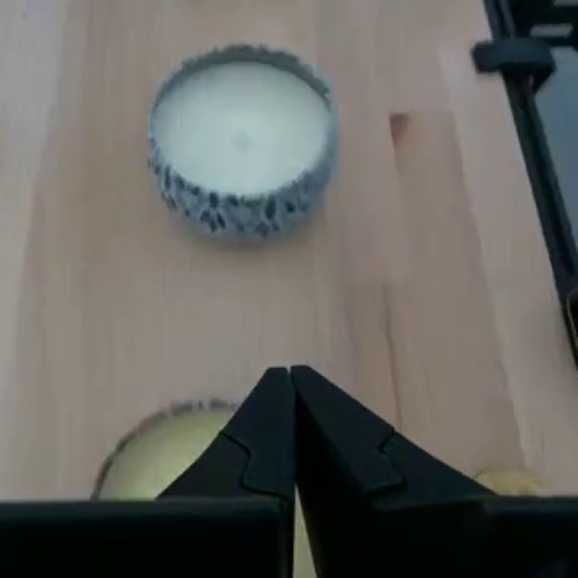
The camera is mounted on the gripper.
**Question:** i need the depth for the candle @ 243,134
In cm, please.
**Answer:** 16.7 cm

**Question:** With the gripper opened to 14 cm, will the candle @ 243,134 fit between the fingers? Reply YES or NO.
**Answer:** YES

